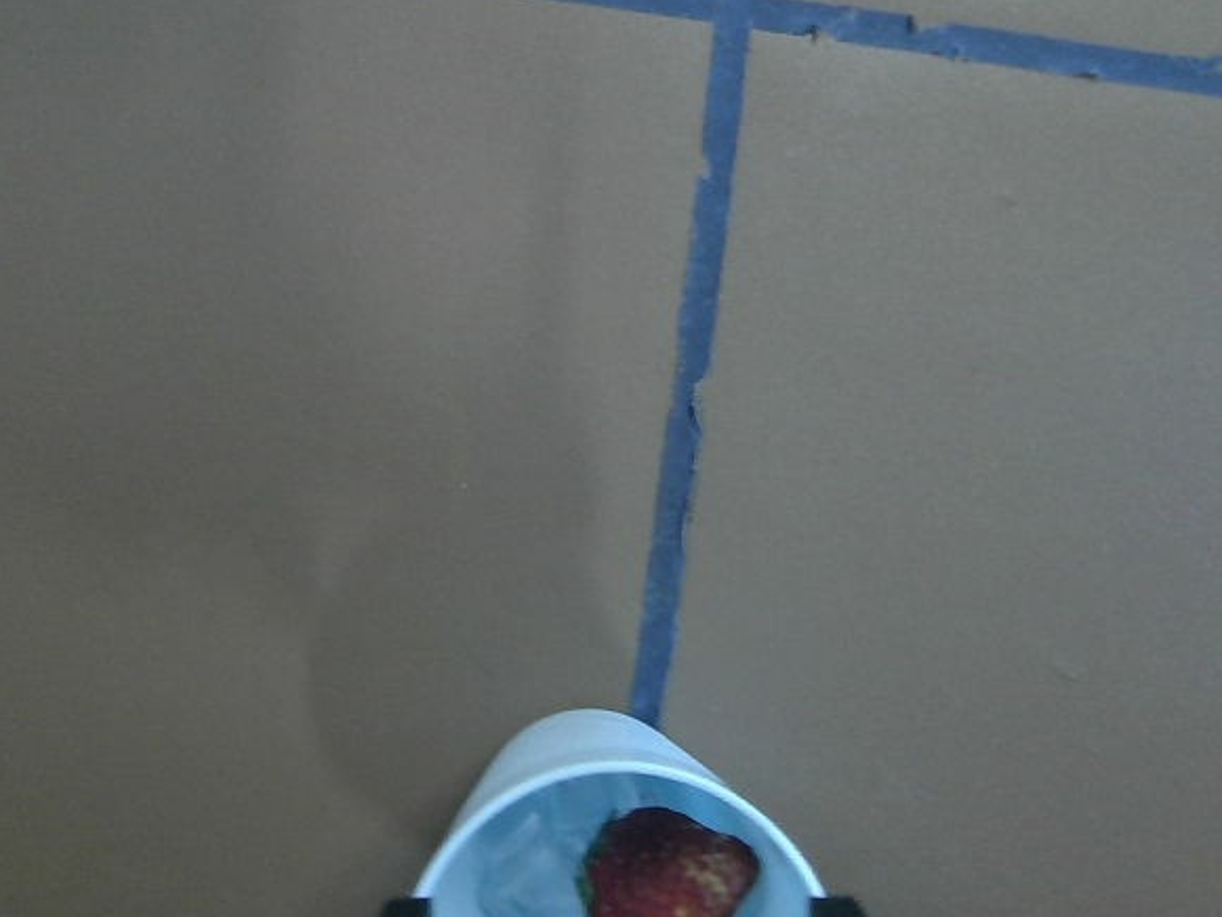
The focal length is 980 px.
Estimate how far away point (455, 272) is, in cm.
25.8
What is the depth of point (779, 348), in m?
0.260
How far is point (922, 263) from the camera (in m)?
0.262
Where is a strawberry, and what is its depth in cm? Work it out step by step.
Location: (657, 863)
Edges: (583, 862), (758, 862)
Size in the image = 758 − 583 = 175 px
Real size ≈ 3.8 cm
Distance = focal length × real size ÷ size in the image = 980 × 3.8 ÷ 175 = 21.3 cm
